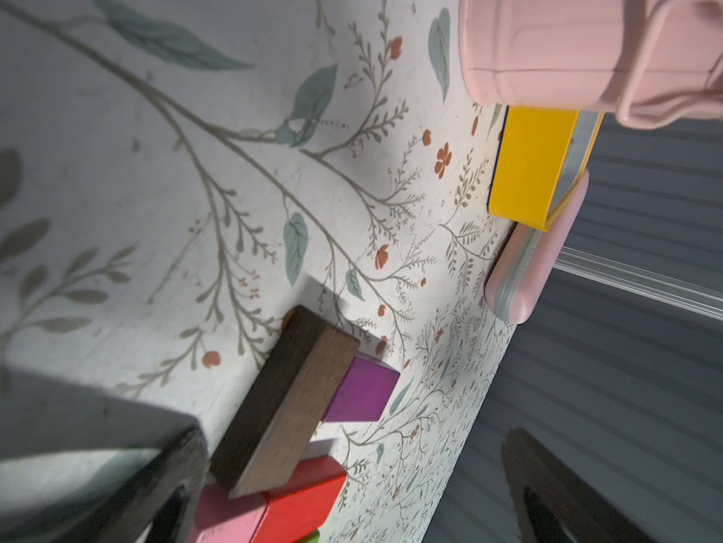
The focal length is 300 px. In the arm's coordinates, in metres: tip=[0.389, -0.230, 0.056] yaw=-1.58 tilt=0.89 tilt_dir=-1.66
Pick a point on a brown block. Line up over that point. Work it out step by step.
Brown block: pixel (267, 436)
Where the gripper would land: (304, 401)
Error right in the image ~ -0.015 m
Error up in the image ~ -0.002 m
Image right, in the arm's axes = (cos(yaw), sin(yaw)) = (cos(-1.58), sin(-1.58)) = (-0.009, -1.000)
Image up, in the arm's axes = (-sin(yaw), cos(yaw)) = (1.000, -0.009)
Move = error right * image right + error up * image up = -0.015 * (-0.009, -1.000) + (-0.002) * (1.000, -0.009) = (-0.002, 0.015) m
New position = tip + move = (0.389, -0.230) + (-0.002, 0.015) = (0.387, -0.215) m
Distance to move = sqrt((-0.002)**2 + 0.015**2) = 0.015 m
Lined up already (within 0.02 m)? 0.015 < 0.02, so yes
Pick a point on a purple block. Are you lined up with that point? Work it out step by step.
Purple block: pixel (361, 398)
Where the gripper would land: (304, 401)
Error right in the image ~ 0.033 m
Error up in the image ~ -0.032 m
Image right, in the arm's axes = (cos(yaw), sin(yaw)) = (cos(-1.58), sin(-1.58)) = (-0.009, -1.000)
Image up, in the arm's axes = (-sin(yaw), cos(yaw)) = (1.000, -0.009)
Move = error right * image right + error up * image up = 0.033 * (-0.009, -1.000) + (-0.032) * (1.000, -0.009) = (-0.032, -0.033) m
New position = tip + move = (0.389, -0.230) + (-0.032, -0.033) = (0.357, -0.263) m
Distance to move = sqrt((-0.032)**2 + (-0.033)**2) = 0.046 m
Lined up (within 0.02 m)? 0.046 >= 0.02, so no
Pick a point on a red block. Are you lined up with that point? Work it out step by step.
Red block: pixel (300, 504)
Where the gripper would land: (304, 401)
Error right in the image ~ -0.007 m
Error up in the image ~ -0.058 m
Image right, in the arm's axes = (cos(yaw), sin(yaw)) = (cos(-1.58), sin(-1.58)) = (-0.009, -1.000)
Image up, in the arm's axes = (-sin(yaw), cos(yaw)) = (1.000, -0.009)
Move = error right * image right + error up * image up = -0.007 * (-0.009, -1.000) + (-0.058) * (1.000, -0.009) = (-0.058, 0.008) m
New position = tip + move = (0.389, -0.230) + (-0.058, 0.008) = (0.331, -0.222) m
Distance to move = sqrt((-0.058)**2 + 0.008**2) = 0.059 m
Lined up (within 0.02 m)? 0.059 >= 0.02, so no
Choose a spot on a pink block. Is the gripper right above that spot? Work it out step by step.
Pink block: pixel (225, 519)
Where the gripper would land: (304, 401)
Error right in the image ~ -0.034 m
Error up in the image ~ -0.022 m
Image right, in the arm's axes = (cos(yaw), sin(yaw)) = (cos(-1.58), sin(-1.58)) = (-0.009, -1.000)
Image up, in the arm's axes = (-sin(yaw), cos(yaw)) = (1.000, -0.009)
Move = error right * image right + error up * image up = -0.034 * (-0.009, -1.000) + (-0.022) * (1.000, -0.009) = (-0.022, 0.034) m
New position = tip + move = (0.389, -0.230) + (-0.022, 0.034) = (0.367, -0.196) m
Distance to move = sqrt((-0.022)**2 + 0.034**2) = 0.040 m
Lined up (within 0.02 m)? 0.040 >= 0.02, so no
